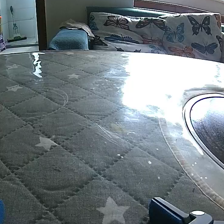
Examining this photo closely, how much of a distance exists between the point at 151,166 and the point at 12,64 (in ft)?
1.250

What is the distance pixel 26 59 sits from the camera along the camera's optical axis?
0.461 meters

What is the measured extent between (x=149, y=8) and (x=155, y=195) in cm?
221.4

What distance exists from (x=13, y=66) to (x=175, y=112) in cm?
32.5

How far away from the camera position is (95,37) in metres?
1.640

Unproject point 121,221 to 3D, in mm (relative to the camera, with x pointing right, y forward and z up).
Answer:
(8, 144, -75)

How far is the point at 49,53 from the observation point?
0.513 m

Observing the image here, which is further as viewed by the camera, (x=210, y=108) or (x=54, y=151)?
(x=210, y=108)

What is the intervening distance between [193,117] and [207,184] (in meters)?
0.121

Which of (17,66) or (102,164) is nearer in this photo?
(102,164)

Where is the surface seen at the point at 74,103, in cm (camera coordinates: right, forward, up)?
(-4.9, 29.0, 1.1)

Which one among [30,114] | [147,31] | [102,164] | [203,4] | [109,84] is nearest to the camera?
[102,164]

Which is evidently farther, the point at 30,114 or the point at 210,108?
the point at 210,108

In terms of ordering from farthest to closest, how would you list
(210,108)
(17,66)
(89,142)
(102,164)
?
(17,66)
(210,108)
(89,142)
(102,164)

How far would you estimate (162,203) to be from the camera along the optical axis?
0.121m

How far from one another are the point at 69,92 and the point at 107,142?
123 millimetres

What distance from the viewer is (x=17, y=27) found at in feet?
12.689

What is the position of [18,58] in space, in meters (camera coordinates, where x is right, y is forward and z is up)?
(-0.208, 0.476, 0.129)

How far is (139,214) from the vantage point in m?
0.150

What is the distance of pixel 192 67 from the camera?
489mm

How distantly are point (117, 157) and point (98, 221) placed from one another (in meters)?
0.071

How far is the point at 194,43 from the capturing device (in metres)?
1.746

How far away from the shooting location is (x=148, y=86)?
0.359 m
